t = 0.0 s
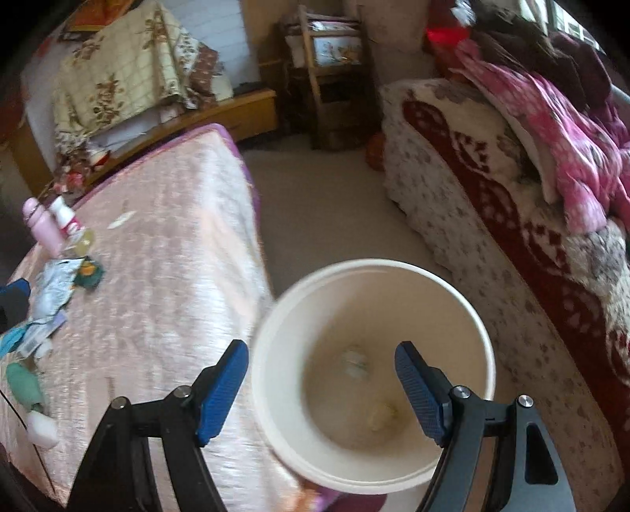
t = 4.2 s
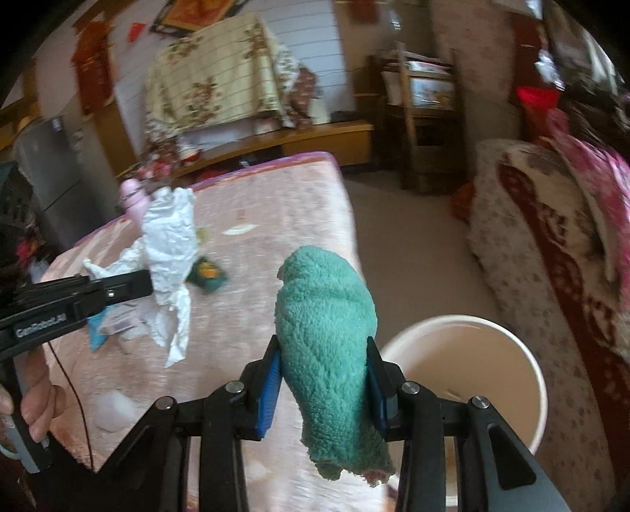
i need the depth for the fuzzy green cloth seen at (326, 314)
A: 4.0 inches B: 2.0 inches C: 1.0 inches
A
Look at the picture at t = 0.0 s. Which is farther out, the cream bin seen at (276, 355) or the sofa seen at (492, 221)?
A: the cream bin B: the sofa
B
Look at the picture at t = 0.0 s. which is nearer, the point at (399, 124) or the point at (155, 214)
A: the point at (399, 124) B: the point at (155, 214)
B
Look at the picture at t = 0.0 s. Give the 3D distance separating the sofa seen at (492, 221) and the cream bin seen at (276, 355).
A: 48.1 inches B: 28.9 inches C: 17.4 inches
C
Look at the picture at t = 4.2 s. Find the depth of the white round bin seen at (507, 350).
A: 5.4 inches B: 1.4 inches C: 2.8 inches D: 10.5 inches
D
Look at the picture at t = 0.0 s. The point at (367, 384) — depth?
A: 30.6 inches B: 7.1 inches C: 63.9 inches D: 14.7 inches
D
